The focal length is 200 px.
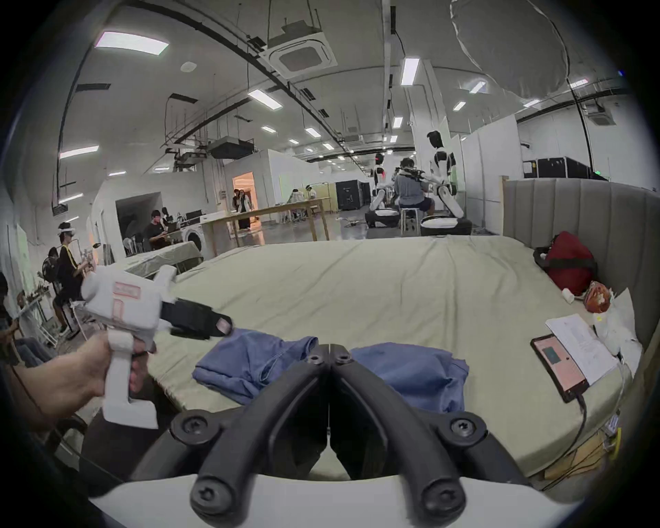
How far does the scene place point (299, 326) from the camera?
42.8cm

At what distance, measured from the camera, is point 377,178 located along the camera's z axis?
3.566m

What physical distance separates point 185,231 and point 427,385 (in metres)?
3.441

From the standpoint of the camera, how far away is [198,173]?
646.4 cm

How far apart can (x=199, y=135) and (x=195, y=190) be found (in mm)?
2276

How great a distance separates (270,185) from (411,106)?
5.646 metres

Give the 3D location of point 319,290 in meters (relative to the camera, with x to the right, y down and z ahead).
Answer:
(-0.032, 0.080, 0.596)

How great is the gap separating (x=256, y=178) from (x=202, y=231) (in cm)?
540.0

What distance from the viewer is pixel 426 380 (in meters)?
0.178

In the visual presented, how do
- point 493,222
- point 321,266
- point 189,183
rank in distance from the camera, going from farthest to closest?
point 189,183
point 493,222
point 321,266

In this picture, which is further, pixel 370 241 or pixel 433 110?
pixel 433 110

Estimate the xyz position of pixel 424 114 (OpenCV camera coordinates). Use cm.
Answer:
(278.6, -443.6, 423.4)

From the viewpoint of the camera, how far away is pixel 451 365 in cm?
20.0

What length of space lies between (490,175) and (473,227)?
1042 millimetres

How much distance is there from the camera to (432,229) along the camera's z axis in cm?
225.9

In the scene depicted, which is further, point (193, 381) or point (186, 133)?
point (186, 133)

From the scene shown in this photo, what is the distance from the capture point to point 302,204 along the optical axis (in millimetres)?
2010

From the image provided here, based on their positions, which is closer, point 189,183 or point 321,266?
point 321,266

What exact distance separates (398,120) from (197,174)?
8.209m

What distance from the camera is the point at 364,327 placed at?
396 millimetres

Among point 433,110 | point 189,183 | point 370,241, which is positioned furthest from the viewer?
point 189,183

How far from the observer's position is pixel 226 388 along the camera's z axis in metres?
0.238

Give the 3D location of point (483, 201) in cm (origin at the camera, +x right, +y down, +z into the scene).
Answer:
(258.9, -106.9, 252.8)
